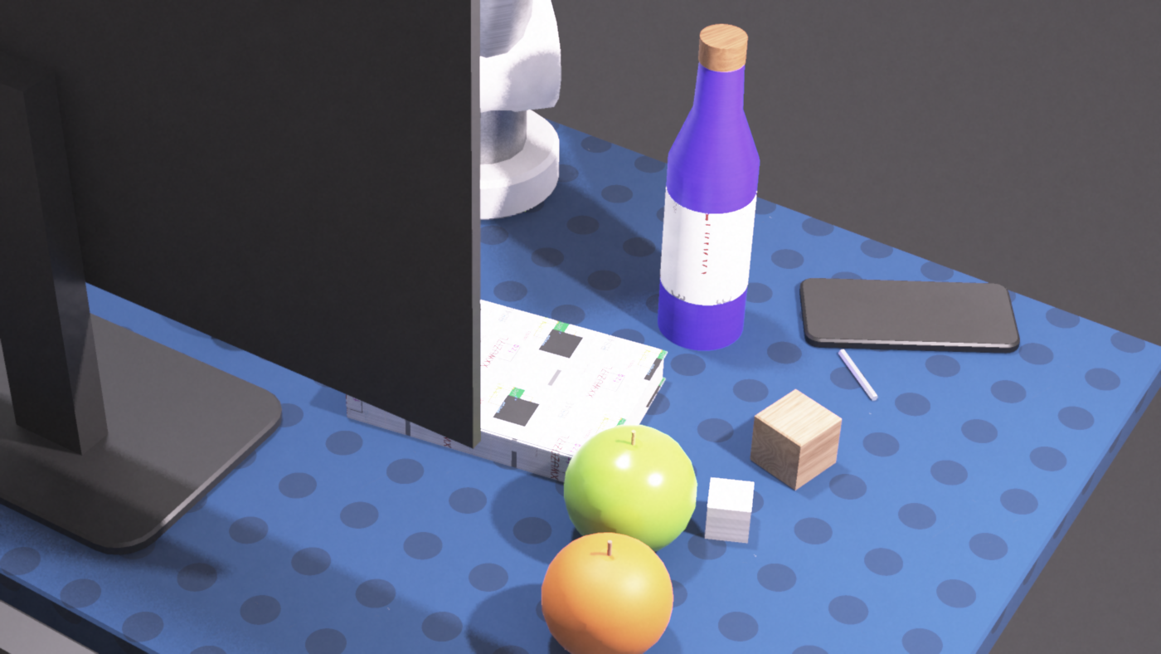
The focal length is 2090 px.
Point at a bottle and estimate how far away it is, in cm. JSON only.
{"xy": [710, 203], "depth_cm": 136.1}
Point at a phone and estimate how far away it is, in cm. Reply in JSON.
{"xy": [908, 315], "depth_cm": 146.2}
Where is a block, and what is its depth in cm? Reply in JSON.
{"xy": [795, 439], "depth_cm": 131.0}
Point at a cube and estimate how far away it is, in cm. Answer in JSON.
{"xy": [729, 510], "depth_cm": 127.7}
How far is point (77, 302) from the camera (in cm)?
126.4
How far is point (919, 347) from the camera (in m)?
1.441
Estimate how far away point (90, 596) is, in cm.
124.2
